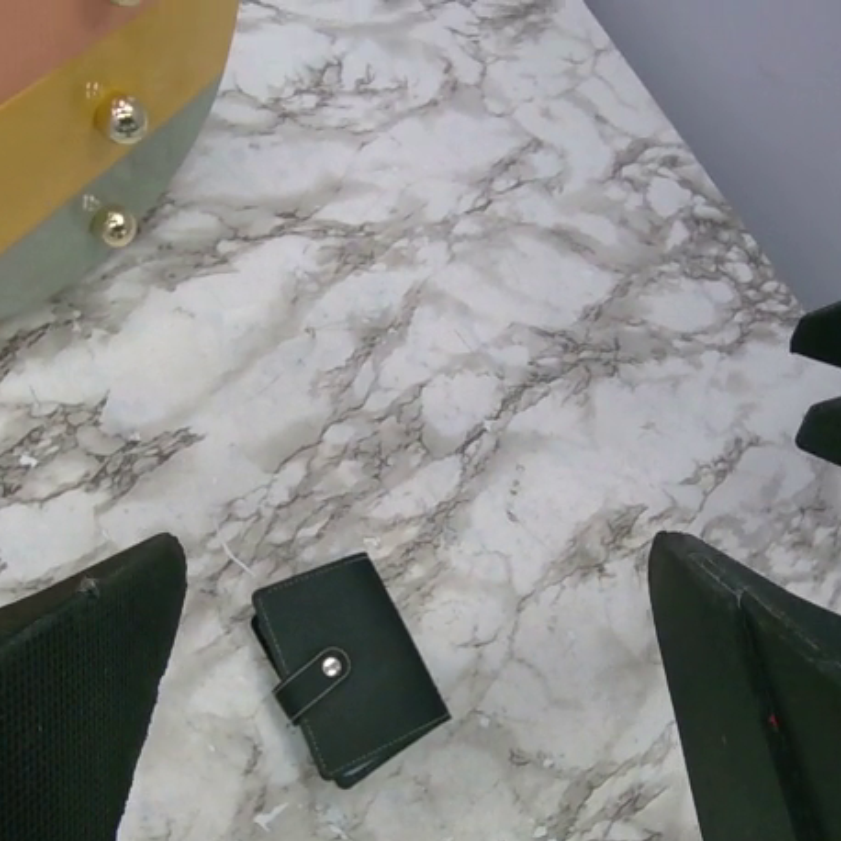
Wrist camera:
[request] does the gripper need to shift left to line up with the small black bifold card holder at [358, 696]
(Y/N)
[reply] Y
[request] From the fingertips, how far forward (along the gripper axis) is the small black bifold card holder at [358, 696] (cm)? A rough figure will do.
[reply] ~9 centimeters
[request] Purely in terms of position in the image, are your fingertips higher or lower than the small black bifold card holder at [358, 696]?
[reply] higher
